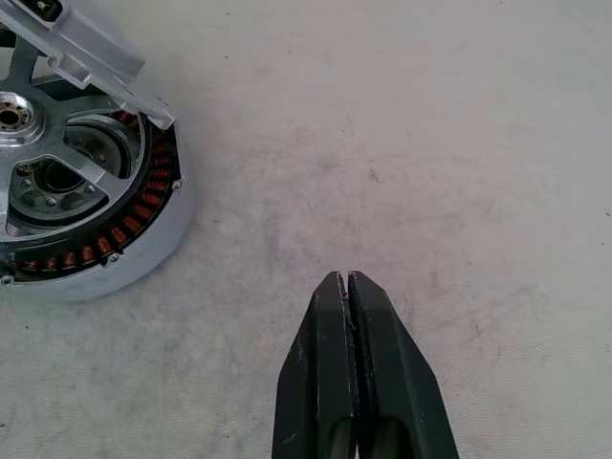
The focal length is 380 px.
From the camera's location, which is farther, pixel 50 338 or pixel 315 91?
pixel 315 91

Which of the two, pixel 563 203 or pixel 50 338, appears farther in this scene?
pixel 563 203

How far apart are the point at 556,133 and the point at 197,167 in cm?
18.0

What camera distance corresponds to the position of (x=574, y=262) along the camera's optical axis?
0.542 feet

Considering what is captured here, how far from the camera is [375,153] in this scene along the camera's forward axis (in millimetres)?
182

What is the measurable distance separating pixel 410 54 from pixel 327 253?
13.0cm

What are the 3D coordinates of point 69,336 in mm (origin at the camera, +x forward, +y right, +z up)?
(137, -84, -39)

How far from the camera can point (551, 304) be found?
6.18 inches

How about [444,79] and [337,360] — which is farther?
[444,79]

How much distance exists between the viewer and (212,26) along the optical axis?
21.1 centimetres

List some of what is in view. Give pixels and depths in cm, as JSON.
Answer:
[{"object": "spoked rotor", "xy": [49, 144], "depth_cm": 13.2}, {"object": "motor housing", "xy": [90, 240], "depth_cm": 13.3}]

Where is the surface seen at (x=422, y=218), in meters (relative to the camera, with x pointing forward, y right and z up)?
(0.170, 0.054, 0.005)

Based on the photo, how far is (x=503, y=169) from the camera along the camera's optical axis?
18.3 cm

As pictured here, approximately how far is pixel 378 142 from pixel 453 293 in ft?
0.260

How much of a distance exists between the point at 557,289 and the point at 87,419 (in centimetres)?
18.9

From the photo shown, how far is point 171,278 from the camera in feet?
0.485

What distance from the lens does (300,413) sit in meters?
0.061

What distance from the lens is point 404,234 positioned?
166mm
